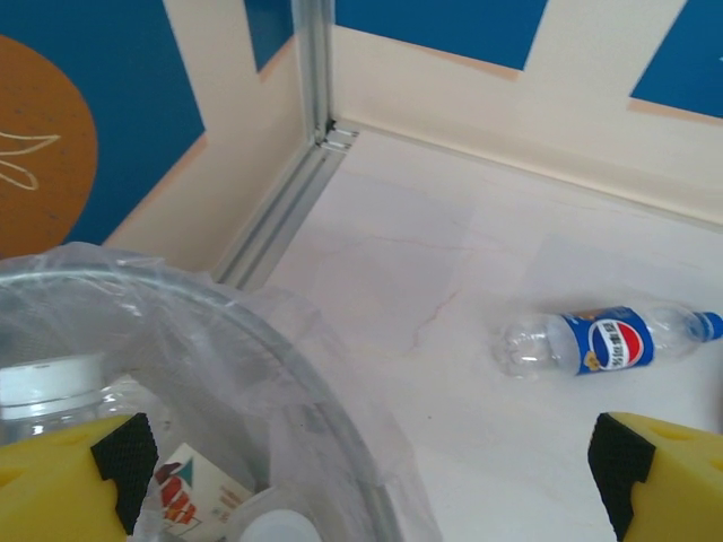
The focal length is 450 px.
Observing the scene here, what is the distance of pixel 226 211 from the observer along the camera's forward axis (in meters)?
0.54

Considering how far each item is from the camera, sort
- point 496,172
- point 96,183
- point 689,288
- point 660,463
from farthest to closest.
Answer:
1. point 496,172
2. point 689,288
3. point 96,183
4. point 660,463

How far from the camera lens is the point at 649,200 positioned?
59.6 cm

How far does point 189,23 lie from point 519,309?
0.43 m

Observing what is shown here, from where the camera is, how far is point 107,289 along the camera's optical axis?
0.581ft

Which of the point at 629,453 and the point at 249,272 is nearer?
the point at 629,453

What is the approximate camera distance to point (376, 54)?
0.59 meters

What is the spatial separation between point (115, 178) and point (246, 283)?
0.19 metres

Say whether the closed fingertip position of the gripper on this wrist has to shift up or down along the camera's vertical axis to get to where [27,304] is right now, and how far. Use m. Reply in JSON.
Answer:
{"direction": "up", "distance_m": 0.021}

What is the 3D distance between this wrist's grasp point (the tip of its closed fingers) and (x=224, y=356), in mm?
101

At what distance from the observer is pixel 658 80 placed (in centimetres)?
48.6

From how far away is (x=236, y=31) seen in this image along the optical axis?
450 mm

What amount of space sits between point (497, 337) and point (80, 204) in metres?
0.40

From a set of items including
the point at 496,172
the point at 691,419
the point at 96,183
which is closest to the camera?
the point at 96,183

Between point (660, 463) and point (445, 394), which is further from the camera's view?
point (445, 394)

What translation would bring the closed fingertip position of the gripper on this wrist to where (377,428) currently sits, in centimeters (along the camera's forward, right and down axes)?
(32.3, 1.3, 11.4)

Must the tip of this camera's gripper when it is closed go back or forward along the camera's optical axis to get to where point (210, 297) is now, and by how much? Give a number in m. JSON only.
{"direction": "forward", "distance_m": 0.078}

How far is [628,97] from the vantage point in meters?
0.51

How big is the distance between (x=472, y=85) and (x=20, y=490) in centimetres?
60.6

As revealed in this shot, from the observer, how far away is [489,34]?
0.52 m

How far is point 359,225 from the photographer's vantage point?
1.819ft

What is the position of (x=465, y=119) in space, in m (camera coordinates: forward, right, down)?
(0.612, 0.143, -0.209)

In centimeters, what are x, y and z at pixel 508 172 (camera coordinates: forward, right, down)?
(61.5, 20.4, -13.6)

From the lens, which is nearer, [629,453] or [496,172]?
[629,453]

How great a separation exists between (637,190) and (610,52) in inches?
7.87

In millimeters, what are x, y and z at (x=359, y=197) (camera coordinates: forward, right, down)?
(582, -3, -96)

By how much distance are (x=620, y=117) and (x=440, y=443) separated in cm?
43.7
